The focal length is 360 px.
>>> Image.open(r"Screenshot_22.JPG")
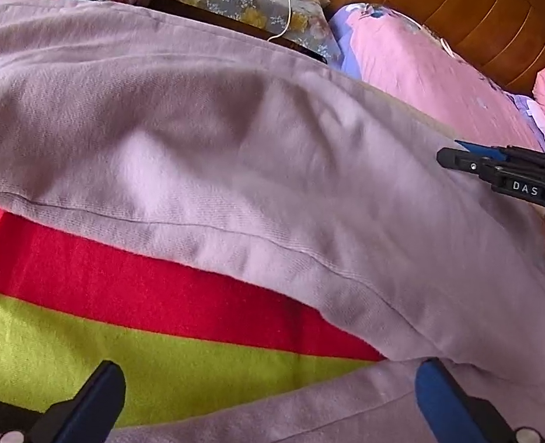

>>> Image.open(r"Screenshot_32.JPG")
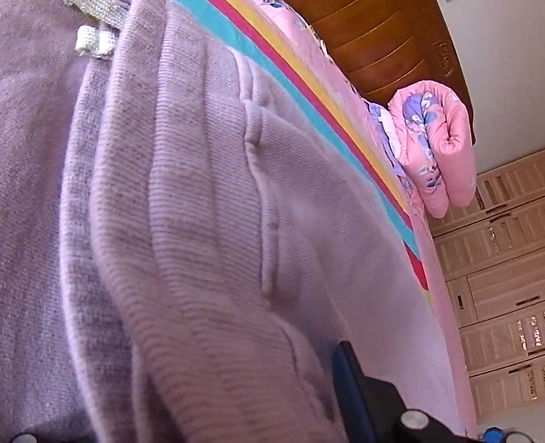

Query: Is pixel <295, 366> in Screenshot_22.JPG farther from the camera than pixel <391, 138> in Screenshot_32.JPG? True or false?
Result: False
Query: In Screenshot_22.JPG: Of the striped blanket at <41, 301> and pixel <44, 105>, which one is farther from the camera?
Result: Pixel <44, 105>
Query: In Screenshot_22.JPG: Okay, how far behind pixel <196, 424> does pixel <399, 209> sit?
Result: 10.4 cm
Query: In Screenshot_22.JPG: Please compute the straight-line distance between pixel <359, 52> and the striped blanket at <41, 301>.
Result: 95.6 cm
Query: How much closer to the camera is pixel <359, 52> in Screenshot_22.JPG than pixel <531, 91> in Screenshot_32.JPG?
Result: 97.5 cm
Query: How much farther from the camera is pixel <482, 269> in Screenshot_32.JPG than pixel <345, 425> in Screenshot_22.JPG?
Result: 246.5 cm
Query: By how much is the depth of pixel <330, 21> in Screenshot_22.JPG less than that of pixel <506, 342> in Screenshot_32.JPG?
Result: 130.1 cm
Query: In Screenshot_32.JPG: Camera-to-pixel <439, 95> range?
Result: 155.3 cm
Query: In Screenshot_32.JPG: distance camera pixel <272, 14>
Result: 104.5 cm
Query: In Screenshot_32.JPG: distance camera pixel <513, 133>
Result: 221.5 cm
